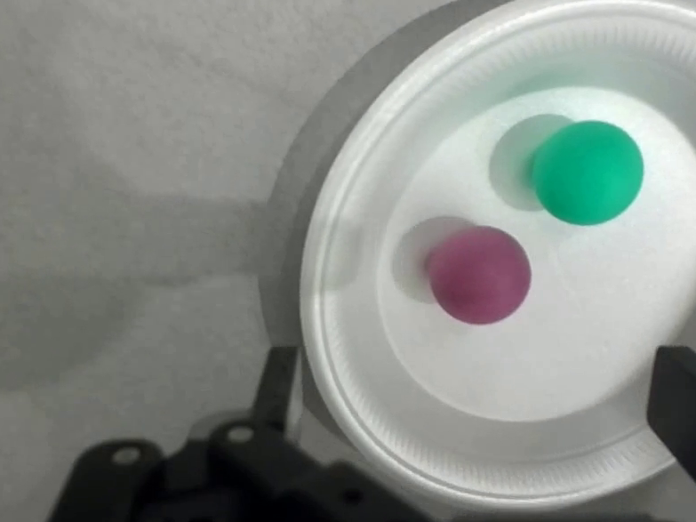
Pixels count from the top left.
camera range to the spot at pixel <534, 501> (mm): 292
Distance (the spot at pixel <549, 135>, the spot at pixel <351, 346>) (mm): 115
sensor-to-spot at pixel <427, 292> distance (mm): 272
the spot at pixel <684, 312> camera depth (mm): 300
